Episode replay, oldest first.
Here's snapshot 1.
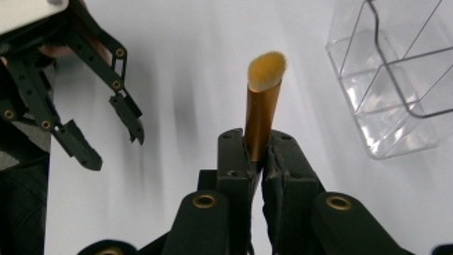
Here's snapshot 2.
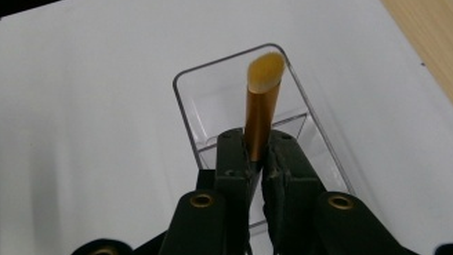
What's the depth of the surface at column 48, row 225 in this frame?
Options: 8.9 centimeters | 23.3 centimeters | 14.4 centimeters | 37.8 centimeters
23.3 centimeters
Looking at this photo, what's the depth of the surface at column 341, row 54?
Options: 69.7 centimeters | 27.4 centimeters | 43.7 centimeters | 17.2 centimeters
27.4 centimeters
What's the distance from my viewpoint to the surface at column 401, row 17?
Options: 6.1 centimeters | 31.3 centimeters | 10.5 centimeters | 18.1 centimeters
31.3 centimeters
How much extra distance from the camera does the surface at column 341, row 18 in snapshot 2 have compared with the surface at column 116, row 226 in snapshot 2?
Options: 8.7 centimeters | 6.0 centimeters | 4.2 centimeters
6.0 centimeters
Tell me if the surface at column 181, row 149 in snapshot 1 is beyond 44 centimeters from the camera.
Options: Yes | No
No
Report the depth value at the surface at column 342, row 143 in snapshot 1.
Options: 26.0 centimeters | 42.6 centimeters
26.0 centimeters
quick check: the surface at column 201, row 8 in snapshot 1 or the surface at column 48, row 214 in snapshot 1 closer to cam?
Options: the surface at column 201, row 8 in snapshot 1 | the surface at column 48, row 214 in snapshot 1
the surface at column 48, row 214 in snapshot 1
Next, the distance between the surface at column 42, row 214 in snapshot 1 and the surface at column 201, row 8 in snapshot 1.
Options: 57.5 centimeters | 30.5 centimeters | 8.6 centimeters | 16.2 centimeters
30.5 centimeters
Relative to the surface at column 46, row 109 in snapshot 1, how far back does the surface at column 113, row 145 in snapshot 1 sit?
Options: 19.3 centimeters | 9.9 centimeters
9.9 centimeters
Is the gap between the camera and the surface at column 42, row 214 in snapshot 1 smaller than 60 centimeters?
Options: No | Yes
Yes
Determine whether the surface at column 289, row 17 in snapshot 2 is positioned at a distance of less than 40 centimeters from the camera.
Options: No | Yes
Yes
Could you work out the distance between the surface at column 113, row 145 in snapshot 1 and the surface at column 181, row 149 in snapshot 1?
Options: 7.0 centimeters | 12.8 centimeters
7.0 centimeters
